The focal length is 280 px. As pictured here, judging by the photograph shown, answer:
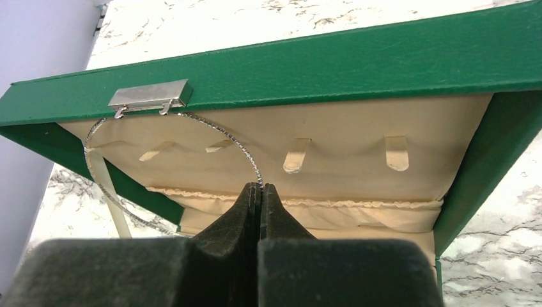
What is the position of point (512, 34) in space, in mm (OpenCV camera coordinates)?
(58, -29, 66)

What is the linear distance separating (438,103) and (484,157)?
0.027m

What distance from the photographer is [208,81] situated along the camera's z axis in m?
0.096

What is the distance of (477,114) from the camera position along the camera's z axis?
9.8 cm

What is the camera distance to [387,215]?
0.568 ft

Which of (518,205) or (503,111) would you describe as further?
(518,205)

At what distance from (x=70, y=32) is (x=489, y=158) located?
0.690 metres

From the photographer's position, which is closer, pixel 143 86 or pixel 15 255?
pixel 143 86

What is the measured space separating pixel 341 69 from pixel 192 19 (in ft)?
1.423

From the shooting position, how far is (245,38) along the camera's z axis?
1.272ft

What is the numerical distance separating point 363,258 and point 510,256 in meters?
0.274

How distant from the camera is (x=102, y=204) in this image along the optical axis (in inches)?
15.69

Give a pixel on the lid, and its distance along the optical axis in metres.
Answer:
(333,133), 0.123 metres

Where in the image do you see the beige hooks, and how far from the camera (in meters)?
(295, 155), 0.125 meters

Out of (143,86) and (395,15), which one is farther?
(395,15)

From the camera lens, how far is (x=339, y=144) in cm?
12.9

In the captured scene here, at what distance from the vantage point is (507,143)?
0.084 meters

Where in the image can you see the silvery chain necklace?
(247,153)

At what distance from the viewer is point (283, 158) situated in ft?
0.487

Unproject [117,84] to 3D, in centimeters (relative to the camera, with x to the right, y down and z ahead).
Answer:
(-6.5, -3.0, 11.5)
